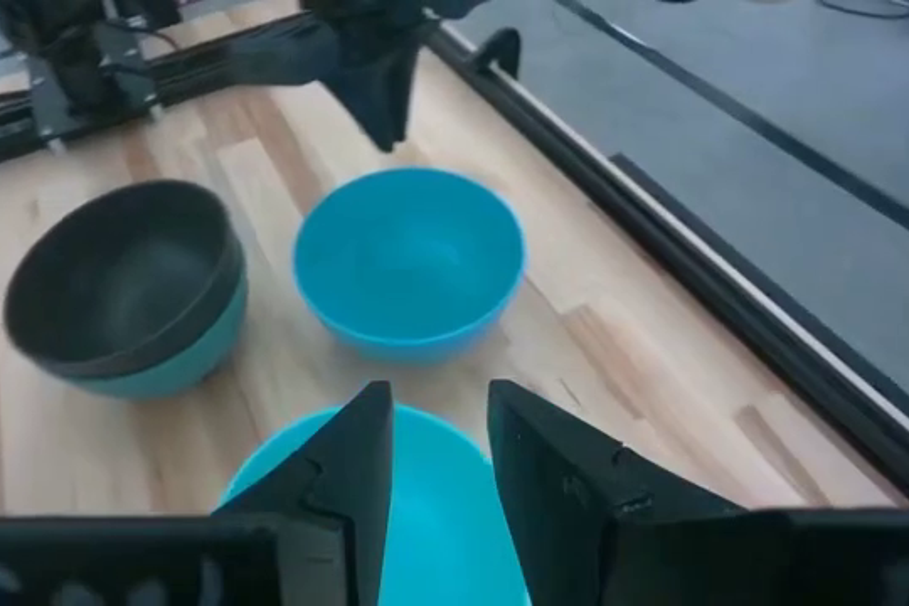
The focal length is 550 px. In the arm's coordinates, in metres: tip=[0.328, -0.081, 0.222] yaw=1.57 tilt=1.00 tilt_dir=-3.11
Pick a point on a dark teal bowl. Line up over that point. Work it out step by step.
Dark teal bowl: pixel (167, 357)
Spot straight below the gripper: (429, 597)
Offset right in the image ≈ -0.148 m
Offset up in the image ≈ 0.115 m
Image right, in the arm's axes = (cos(yaw), sin(yaw)) = (cos(1.57), sin(1.57)) = (0.001, 1.000)
Image up, in the arm's axes = (-sin(yaw), cos(yaw)) = (-1.000, 0.001)
Move = offset right * image right + offset up * image up = -0.148 * (0.001, 1.000) + 0.115 * (-1.000, 0.001) = (-0.115, -0.148) m
Goal = tip + move = (0.328, -0.081) + (-0.115, -0.148) = (0.213, -0.229) m
Distance to move = sqrt((-0.115)^2 + (-0.148)^2) = 0.187 m
Lined up before moving (within 0.02 m)? 0.187 >= 0.02, so no
